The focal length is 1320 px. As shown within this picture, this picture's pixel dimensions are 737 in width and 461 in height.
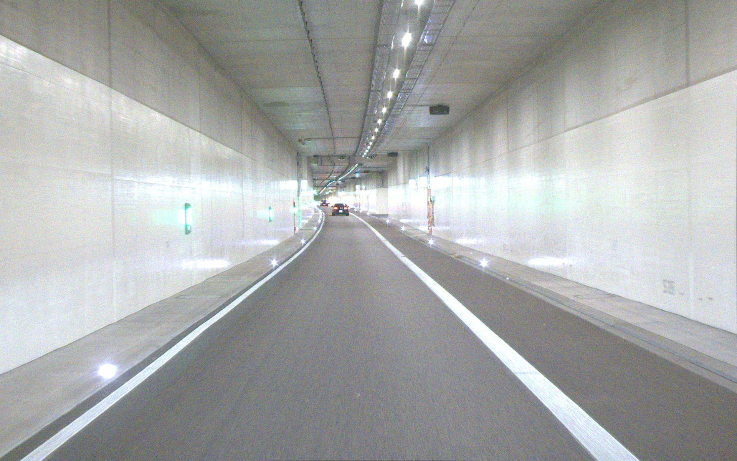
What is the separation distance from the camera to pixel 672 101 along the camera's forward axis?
18.5m

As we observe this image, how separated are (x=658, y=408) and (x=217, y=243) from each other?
58.3ft

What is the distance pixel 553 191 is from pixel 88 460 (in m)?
23.3

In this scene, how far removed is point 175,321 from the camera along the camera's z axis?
57.2 feet

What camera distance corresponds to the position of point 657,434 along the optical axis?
361 inches

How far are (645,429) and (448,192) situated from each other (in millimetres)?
56788

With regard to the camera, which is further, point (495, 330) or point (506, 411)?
point (495, 330)

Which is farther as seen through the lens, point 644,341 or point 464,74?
point 464,74

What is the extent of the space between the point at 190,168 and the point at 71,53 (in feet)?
29.9

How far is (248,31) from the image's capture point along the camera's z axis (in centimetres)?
2522

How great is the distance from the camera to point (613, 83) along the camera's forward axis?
899 inches

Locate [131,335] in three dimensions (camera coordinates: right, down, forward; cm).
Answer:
(-278, 129, 1561)

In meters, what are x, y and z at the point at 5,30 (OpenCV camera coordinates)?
(-3.19, -1.72, 11.65)

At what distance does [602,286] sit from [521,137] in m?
12.9

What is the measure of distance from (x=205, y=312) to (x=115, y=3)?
15.7 ft

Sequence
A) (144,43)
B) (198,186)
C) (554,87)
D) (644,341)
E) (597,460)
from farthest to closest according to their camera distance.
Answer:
1. (554,87)
2. (198,186)
3. (144,43)
4. (644,341)
5. (597,460)

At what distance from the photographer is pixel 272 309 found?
66.0ft

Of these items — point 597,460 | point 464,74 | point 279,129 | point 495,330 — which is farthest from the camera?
point 279,129

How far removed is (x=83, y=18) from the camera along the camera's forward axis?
48.8ft

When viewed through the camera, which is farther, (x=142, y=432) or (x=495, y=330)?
(x=495, y=330)

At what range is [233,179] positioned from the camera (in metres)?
31.3

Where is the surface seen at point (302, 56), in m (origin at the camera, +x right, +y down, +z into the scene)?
(-1.41, -3.75, 29.33)

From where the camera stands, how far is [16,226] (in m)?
11.8
